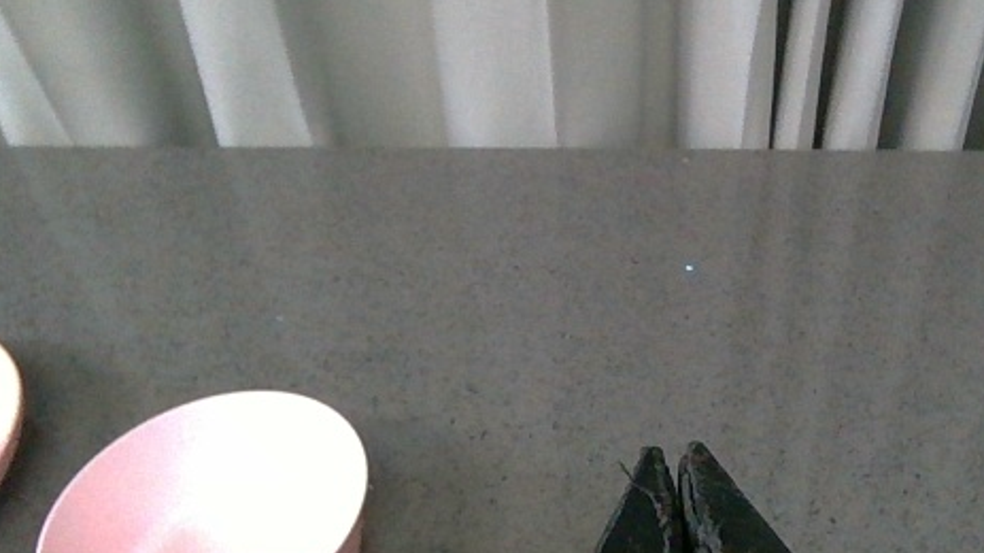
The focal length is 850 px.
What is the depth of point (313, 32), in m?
0.634
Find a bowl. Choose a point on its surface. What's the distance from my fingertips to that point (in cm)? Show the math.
Where the fingertips would meet: at (672, 468), depth: about 10.0 cm
Bowl: at (196, 549), depth: about 35.1 cm
Ahead = object depth - fingertip depth = 35.1 - 10.0 = 25.1 cm
Right of the fingertips: about -17.9 cm
Down from the fingertips: about 9.1 cm
Distance = sqrt(ahead^2 + right^2 + down^2) = sqrt(25.1^2 + (-17.9)^2 + 9.1^2) = 32.1 cm
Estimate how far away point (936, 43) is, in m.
0.600
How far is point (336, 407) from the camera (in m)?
0.427
